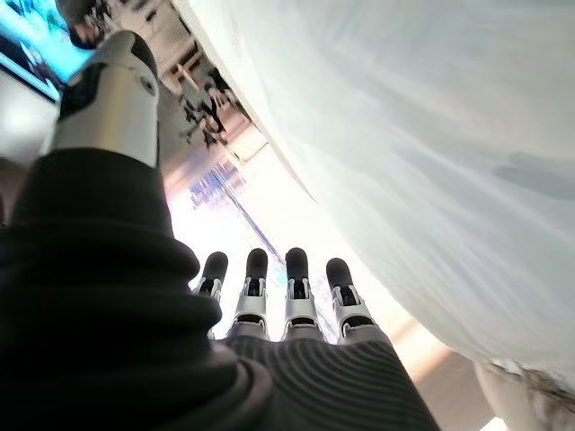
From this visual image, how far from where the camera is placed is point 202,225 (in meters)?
2.996

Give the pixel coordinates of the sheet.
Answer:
(430, 153)
